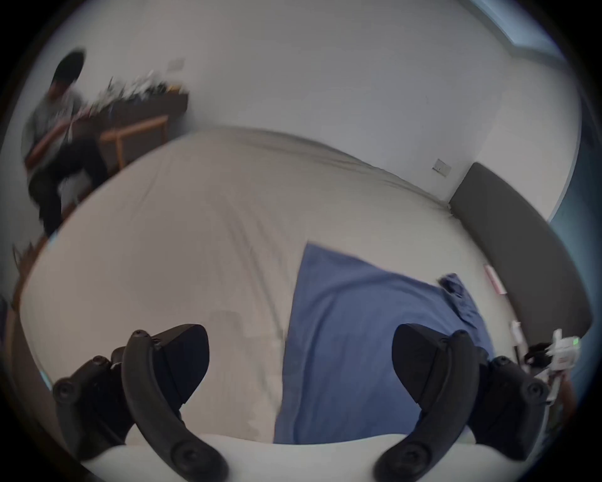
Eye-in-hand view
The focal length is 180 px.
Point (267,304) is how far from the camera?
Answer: 0.305 metres.
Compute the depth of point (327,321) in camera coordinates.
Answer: 0.305 metres.
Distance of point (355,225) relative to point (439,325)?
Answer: 0.390 metres.
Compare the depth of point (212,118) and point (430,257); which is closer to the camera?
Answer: Point (430,257).
